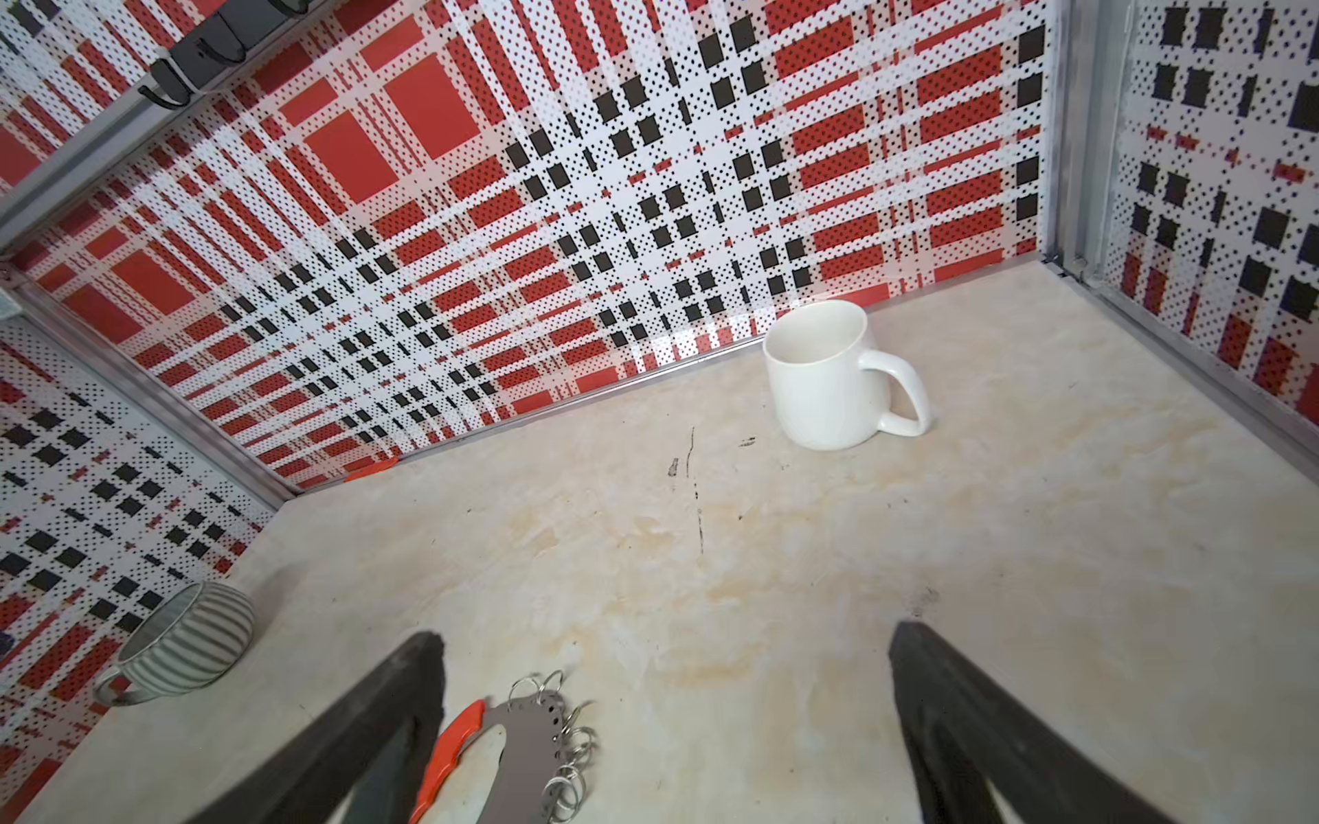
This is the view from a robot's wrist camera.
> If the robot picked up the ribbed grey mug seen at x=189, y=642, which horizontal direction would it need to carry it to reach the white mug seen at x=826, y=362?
right
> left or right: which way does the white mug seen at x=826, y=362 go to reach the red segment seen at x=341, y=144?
left
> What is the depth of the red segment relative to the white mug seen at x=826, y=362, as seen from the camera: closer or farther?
farther
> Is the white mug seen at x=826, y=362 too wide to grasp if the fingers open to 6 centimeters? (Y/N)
Y
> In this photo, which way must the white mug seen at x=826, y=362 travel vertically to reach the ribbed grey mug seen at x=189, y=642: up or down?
down
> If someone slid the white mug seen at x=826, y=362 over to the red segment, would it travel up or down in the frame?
up
